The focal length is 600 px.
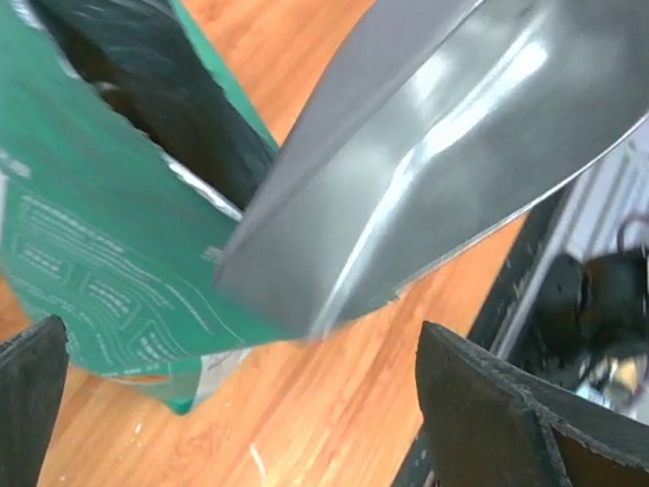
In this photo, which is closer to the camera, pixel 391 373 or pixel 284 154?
pixel 284 154

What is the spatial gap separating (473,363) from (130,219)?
152 mm

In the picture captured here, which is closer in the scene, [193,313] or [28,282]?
[193,313]

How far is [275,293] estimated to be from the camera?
0.16 metres

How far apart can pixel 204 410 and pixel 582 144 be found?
416mm

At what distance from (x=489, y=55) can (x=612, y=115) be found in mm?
36

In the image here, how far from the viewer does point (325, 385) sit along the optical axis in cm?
55.7

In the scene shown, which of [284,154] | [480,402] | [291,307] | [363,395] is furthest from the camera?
[363,395]

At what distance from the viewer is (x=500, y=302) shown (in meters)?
0.66

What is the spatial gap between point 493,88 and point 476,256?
0.51m

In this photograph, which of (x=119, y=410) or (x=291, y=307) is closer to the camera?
(x=291, y=307)

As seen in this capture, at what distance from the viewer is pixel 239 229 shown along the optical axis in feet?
0.47

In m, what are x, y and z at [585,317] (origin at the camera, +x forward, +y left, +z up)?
(0.560, -0.226, -0.066)

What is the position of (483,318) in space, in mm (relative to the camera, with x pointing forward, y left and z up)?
(647, -161, -78)

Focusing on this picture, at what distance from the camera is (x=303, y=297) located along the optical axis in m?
0.16

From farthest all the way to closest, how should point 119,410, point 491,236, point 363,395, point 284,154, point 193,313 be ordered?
point 491,236 → point 363,395 → point 119,410 → point 193,313 → point 284,154

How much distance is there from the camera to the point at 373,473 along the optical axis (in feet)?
1.77

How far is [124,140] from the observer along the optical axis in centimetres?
18.2

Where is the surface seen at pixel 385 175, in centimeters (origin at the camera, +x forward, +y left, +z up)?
(17.0, -1.6, 1.9)

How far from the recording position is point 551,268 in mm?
689

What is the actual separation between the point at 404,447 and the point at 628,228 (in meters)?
0.41

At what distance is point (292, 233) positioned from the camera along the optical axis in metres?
0.15

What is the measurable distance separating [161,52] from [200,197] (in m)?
0.09
